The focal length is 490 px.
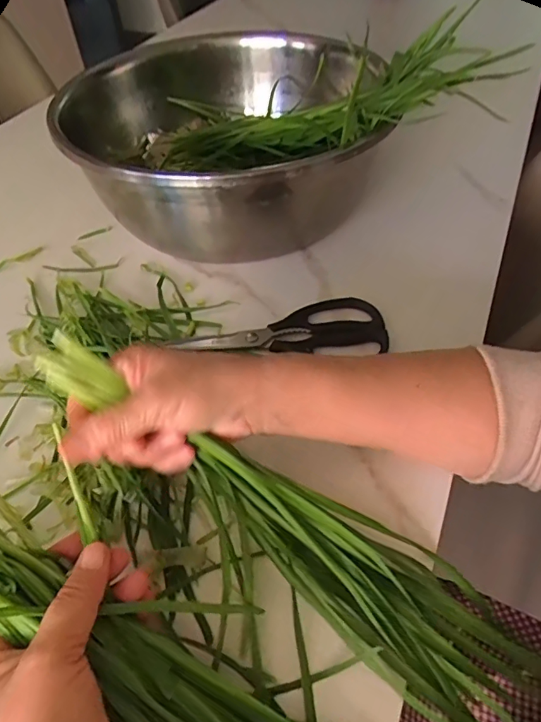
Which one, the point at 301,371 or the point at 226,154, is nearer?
the point at 301,371

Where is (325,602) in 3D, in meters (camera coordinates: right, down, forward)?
(0.033, 0.144, 0.293)

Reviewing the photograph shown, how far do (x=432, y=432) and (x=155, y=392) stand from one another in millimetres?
183

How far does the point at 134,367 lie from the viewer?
0.294 metres

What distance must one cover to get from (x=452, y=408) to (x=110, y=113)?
1.497 ft

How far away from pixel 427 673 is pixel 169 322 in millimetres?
336

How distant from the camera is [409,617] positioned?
11.56 inches

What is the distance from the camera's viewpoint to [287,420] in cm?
31.3

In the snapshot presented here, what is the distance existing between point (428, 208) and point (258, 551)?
55.0 cm

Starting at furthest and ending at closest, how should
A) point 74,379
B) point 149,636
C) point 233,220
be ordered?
point 233,220
point 74,379
point 149,636

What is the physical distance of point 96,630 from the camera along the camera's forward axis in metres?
0.250

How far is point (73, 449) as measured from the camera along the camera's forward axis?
0.271 metres

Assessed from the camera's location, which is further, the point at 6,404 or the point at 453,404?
the point at 6,404

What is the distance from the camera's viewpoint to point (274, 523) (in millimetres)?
305

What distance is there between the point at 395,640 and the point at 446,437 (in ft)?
0.419

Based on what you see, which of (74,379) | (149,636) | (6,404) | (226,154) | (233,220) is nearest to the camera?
(149,636)

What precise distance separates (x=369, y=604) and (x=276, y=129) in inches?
18.19

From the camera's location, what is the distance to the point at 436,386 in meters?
0.324

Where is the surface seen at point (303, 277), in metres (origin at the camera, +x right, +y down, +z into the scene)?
(0.034, -0.086, 0.506)

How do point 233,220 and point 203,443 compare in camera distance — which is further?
point 233,220

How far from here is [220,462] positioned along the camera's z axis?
0.308 meters

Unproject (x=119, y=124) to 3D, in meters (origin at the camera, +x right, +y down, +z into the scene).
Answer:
(-0.163, -0.254, 0.525)

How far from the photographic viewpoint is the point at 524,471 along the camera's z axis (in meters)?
0.343
